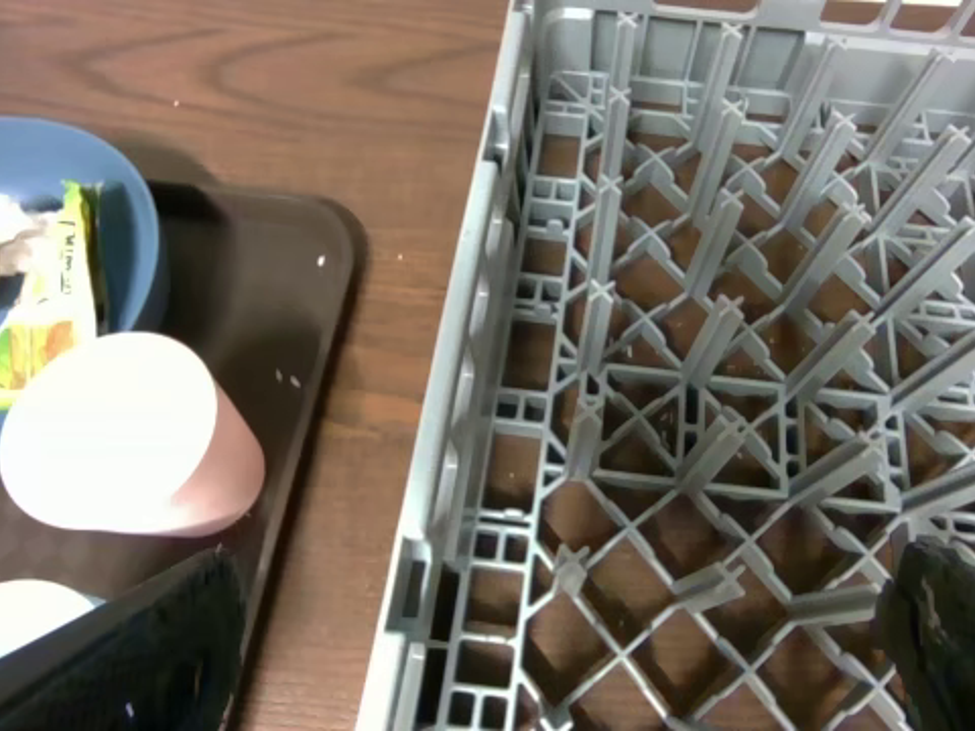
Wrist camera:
1. From the fingertips, how far forward (along the gripper axis) is the pink cup?
13.2 centimeters
2. teleop check: sideways distance from claw to the pink cup?
15.7 centimeters to the left
